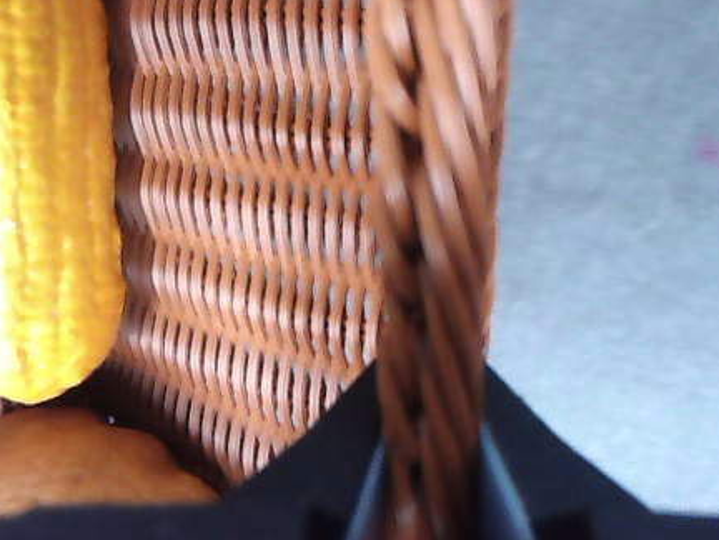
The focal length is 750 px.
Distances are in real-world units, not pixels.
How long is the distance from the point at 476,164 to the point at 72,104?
0.467 ft

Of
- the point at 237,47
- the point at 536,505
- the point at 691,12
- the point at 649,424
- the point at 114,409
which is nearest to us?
the point at 536,505

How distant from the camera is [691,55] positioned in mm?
286

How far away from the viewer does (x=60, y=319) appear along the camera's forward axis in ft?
0.666

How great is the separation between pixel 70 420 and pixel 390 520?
15.3 cm

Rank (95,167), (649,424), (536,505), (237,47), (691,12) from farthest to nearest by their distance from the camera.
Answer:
(649,424) > (691,12) > (95,167) > (237,47) > (536,505)

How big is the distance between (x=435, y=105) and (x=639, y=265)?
24.9 cm

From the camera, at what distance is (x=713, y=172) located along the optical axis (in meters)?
0.294

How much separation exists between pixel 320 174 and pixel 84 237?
7.1 centimetres

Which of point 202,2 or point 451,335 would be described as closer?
point 451,335

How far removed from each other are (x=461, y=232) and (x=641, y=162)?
239 mm

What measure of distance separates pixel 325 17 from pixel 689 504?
10.73 inches

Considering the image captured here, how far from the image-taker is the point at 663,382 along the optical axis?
0.317 m

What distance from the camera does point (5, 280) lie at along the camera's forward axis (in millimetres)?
195

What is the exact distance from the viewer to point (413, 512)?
0.102m

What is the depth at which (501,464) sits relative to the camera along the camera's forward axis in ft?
0.292

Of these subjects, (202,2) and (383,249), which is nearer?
(383,249)

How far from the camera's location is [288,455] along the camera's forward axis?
0.303 ft

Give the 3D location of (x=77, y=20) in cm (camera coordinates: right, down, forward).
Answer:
(-7.1, -6.3, 19.6)

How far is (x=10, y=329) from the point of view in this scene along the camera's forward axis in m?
0.198

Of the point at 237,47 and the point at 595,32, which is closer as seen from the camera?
the point at 237,47

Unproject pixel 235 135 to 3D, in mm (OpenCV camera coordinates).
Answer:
(-30, -32, 183)

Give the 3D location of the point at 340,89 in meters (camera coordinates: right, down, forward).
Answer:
(-0.004, -0.040, 0.164)
